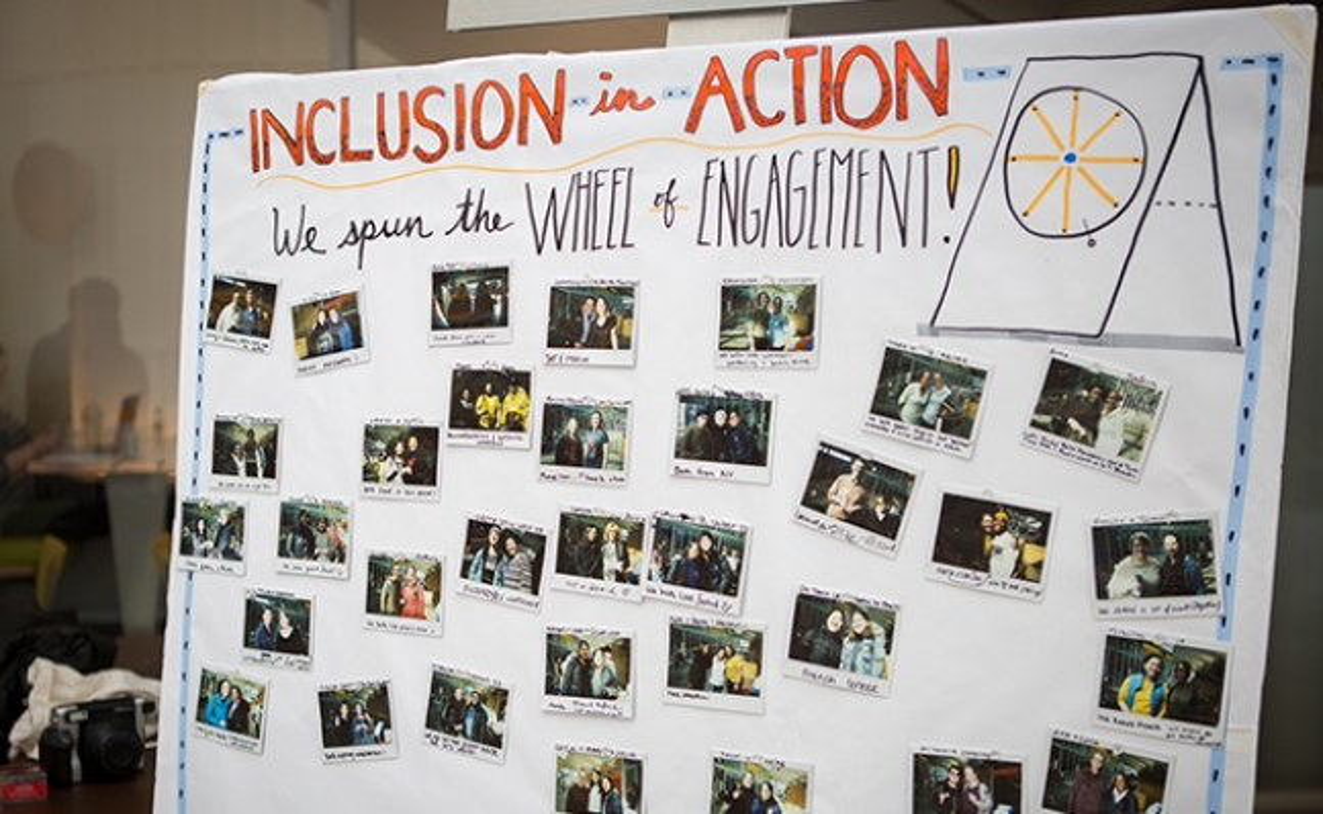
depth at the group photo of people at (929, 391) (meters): 1.82
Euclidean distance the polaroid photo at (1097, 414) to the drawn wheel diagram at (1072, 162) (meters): 0.23
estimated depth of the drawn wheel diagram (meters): 1.79
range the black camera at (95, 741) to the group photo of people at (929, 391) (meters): 1.48
